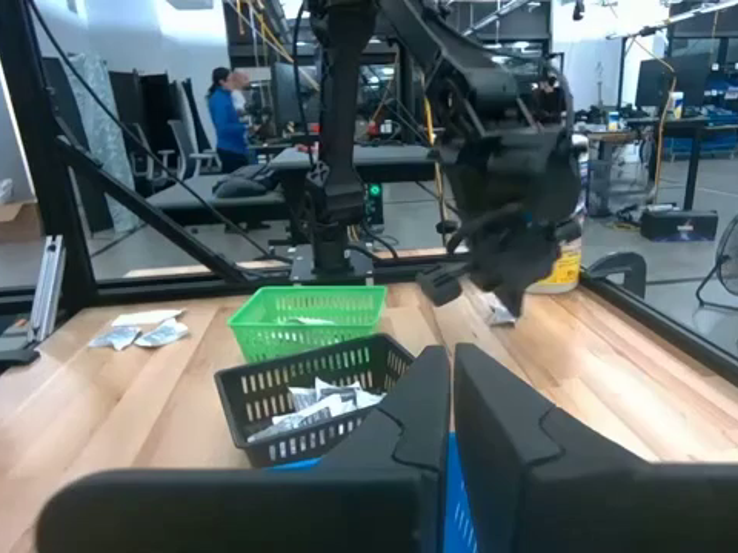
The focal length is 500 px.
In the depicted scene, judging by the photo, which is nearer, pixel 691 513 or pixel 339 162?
pixel 691 513

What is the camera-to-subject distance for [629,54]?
146.81 inches

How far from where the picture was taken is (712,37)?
378.3 cm

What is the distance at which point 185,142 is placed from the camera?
3.80 m

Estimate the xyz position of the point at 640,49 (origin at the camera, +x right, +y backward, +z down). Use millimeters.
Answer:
(2098, -3661, -1753)

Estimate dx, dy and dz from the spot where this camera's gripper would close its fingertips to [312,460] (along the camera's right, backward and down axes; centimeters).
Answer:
(-5.7, -23.5, 10.7)

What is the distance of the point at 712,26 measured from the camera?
3.79 m

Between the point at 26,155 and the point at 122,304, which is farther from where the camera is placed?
the point at 122,304

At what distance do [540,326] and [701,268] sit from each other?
2.77 metres

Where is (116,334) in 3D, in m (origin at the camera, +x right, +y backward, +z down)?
(-0.314, -0.643, 0.072)

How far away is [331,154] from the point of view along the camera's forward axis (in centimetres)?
67.5

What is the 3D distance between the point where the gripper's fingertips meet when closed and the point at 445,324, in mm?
509

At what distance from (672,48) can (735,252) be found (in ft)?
8.46

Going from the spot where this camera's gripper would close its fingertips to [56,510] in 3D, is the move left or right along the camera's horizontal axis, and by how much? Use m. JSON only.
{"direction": "left", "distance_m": 0.041}

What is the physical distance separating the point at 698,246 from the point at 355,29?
3.35 meters

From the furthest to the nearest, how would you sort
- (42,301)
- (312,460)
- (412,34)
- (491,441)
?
(42,301), (412,34), (312,460), (491,441)

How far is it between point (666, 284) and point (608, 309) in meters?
2.29

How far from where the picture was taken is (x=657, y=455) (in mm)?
356

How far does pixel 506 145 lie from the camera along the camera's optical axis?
0.43 metres

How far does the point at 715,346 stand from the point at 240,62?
4208 mm

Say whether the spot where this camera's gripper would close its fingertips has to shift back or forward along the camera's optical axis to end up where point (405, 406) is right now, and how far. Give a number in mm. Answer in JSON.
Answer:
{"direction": "back", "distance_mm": 35}

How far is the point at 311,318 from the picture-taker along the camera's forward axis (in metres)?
0.60

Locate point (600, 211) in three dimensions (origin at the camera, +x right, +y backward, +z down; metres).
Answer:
(1.828, -3.780, -0.515)

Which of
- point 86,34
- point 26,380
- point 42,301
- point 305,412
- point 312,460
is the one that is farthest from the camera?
point 86,34

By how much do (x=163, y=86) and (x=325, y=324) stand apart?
13.154 feet

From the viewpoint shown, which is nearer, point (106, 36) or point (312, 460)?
point (312, 460)

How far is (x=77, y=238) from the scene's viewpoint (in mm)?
731
